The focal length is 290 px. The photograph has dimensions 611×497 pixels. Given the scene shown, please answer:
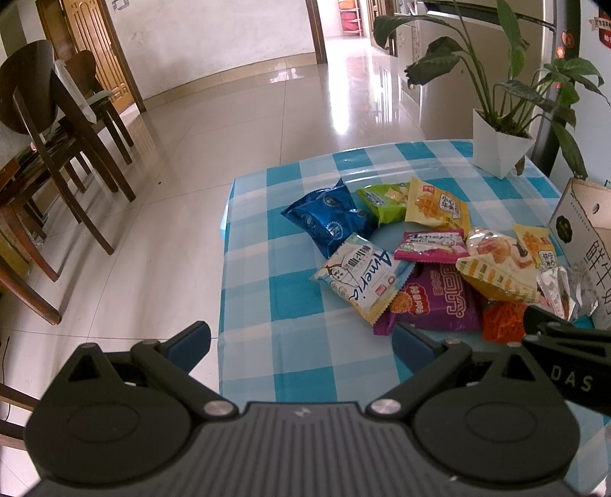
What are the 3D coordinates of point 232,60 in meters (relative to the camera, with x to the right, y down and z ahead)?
(-0.609, -1.703, 2.001)

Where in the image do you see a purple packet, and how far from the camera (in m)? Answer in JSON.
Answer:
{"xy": [435, 302], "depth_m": 0.223}

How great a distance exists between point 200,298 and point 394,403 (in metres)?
0.69

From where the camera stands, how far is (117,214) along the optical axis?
3.375 ft

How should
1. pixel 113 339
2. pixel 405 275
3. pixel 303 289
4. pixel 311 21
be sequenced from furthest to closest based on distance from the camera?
1. pixel 311 21
2. pixel 113 339
3. pixel 303 289
4. pixel 405 275

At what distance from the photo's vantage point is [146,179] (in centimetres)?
116.5

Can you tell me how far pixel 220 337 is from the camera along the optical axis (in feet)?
0.95

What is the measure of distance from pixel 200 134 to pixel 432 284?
1.49 m

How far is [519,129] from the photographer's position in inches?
11.76

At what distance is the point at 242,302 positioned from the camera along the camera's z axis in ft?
1.00

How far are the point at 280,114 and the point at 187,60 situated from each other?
4.814 ft

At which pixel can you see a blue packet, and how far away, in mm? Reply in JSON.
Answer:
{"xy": [331, 218], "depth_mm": 297}

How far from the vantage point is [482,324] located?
8.21 inches

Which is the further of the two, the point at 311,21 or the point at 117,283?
the point at 311,21

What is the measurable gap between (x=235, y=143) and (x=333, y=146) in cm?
46.4

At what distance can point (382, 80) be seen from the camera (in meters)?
1.58

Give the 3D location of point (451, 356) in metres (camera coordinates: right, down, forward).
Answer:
(0.048, 0.032, 0.079)

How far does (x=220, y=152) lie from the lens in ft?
3.85

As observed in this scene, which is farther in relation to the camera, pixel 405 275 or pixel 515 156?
pixel 515 156
